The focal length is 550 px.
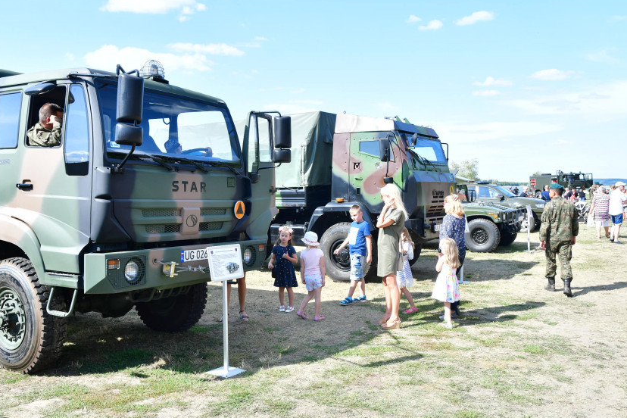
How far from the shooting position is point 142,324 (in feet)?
22.6

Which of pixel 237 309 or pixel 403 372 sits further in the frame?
pixel 237 309

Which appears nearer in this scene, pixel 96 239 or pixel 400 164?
pixel 96 239

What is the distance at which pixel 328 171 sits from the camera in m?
10.8

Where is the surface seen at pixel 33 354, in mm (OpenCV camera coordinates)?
(-2425, 1264, 4646)

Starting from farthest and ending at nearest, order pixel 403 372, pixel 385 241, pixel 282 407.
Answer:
pixel 385 241 > pixel 403 372 > pixel 282 407

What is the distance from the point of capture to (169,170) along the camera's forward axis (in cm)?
479

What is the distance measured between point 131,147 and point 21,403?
2185 mm

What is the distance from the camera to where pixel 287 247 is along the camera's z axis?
741 centimetres

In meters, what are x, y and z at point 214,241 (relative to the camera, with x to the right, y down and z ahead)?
(-1.00, 0.32, 5.48)

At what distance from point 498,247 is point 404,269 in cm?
861

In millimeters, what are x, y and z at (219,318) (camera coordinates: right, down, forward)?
(-1235, 1442, 7188)

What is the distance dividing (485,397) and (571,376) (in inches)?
44.6

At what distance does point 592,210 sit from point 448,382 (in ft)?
60.0

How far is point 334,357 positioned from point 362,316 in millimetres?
2035

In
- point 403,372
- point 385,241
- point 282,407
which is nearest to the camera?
point 282,407

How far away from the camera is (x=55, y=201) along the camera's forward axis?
4492 millimetres

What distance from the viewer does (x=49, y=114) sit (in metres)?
4.67

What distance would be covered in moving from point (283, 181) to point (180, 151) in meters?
5.58

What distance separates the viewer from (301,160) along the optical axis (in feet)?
34.2

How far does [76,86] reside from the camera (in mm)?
4534

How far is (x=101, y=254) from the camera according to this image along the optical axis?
4.25 meters

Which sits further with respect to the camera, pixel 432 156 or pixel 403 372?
pixel 432 156
